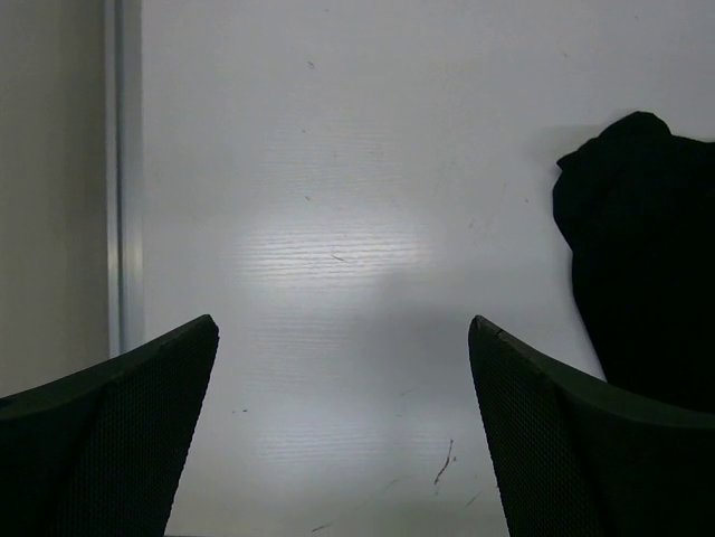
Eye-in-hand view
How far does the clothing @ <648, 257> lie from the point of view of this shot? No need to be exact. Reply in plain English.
Looks like 14 in.

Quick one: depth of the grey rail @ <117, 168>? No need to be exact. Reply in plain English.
16 in from the camera.

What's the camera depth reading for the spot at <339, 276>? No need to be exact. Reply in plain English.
Roughly 15 in from the viewpoint.

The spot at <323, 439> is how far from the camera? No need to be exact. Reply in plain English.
I'd say 15 in.

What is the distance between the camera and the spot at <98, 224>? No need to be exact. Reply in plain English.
Close to 16 in.

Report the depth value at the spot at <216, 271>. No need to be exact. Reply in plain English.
Approximately 15 in.

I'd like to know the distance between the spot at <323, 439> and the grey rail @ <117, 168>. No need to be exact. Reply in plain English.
It's about 12 in.

